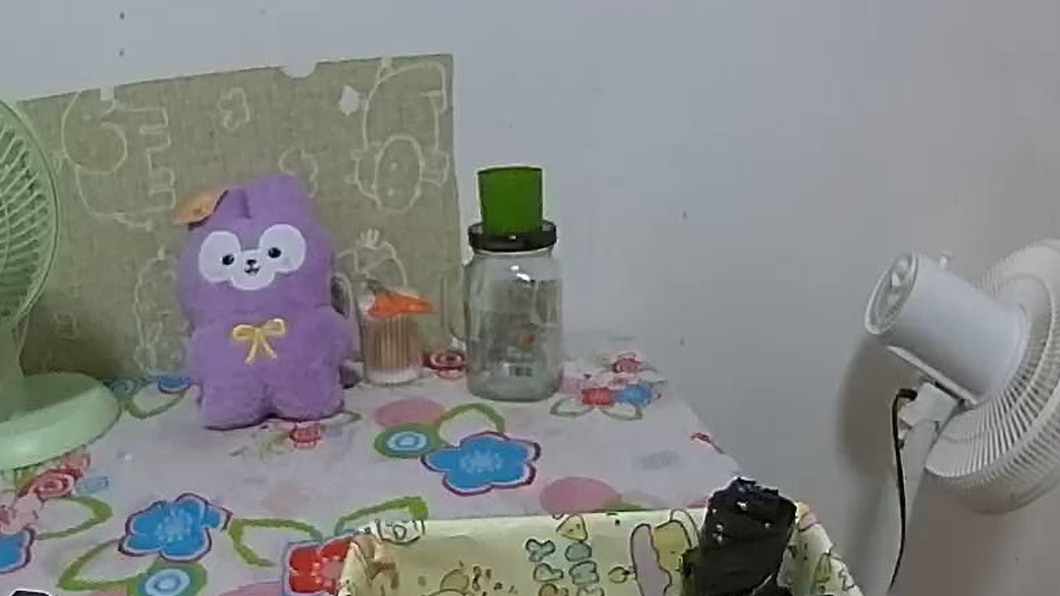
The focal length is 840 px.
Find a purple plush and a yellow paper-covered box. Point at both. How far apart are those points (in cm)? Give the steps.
Purple plush: pixel (266, 336), depth ≈ 66.2 cm
Yellow paper-covered box: pixel (531, 593), depth ≈ 34.2 cm
Offset in the image plane ≈ 20.7 cm
Depth offset = 66.2 - 34.2 = 32.0 cm
Straight-line distance = √(offset in the image plane² + depth offset²) = √(20.7² + 32.0²) = 38.1 cm
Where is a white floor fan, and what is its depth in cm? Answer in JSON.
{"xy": [1021, 355], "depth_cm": 65.3}
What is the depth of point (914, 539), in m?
0.990
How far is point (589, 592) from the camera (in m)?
0.341
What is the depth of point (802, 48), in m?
0.741
